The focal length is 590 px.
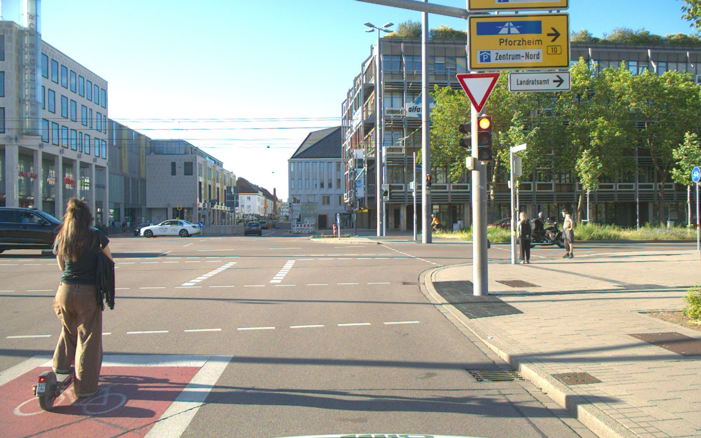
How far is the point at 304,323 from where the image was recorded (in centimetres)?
838

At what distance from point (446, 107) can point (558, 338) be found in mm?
50648

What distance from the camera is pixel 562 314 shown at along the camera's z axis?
28.7ft

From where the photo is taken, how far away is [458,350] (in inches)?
272

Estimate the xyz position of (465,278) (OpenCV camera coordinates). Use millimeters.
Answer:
(2613, 1448, 14128)

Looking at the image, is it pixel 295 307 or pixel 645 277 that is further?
pixel 645 277

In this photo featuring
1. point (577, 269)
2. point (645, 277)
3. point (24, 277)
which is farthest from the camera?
point (577, 269)

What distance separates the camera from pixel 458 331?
796 centimetres

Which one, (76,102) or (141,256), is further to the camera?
(76,102)

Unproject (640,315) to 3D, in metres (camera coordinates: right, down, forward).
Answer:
(4.04, 1.35, 8.37)

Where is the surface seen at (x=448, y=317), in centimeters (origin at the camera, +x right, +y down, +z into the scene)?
(140, 147, 896)

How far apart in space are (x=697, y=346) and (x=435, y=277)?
819 cm

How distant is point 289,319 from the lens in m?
8.65

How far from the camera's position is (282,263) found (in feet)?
61.9

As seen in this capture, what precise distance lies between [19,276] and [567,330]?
13.5 m

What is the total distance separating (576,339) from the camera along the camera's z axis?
7119mm

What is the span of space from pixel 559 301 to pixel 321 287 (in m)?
4.89

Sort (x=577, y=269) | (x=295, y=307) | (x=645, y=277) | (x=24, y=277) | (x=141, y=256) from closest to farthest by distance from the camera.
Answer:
(x=295, y=307) → (x=645, y=277) → (x=24, y=277) → (x=577, y=269) → (x=141, y=256)

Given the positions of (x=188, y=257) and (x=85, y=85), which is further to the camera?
(x=85, y=85)

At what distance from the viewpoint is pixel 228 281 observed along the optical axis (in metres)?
13.4

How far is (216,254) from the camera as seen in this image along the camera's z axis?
22767mm

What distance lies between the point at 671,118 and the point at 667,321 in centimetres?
5885

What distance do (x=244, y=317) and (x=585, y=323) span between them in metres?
4.87
